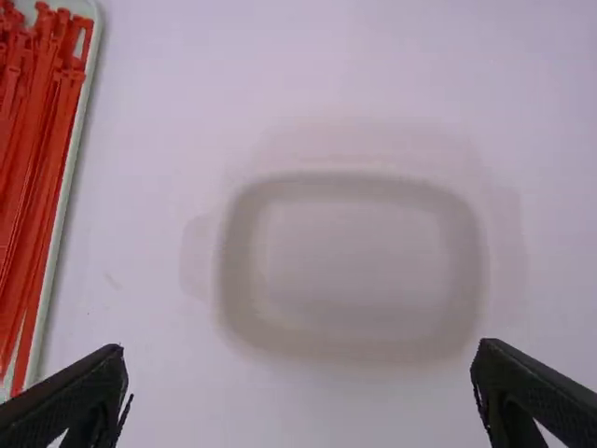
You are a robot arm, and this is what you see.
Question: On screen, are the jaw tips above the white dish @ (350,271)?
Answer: No.

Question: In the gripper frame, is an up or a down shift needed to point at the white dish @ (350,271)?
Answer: In the tool frame, pointing straight at the white dish @ (350,271) requires the gripper to move down.

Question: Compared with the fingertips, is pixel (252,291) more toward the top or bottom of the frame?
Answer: Pixel (252,291) is nearer the top of the frame than the fingertips.

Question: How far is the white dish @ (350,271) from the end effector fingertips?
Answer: The Euclidean distance from the gripper fingertips to the white dish @ (350,271) is 20.0 cm.

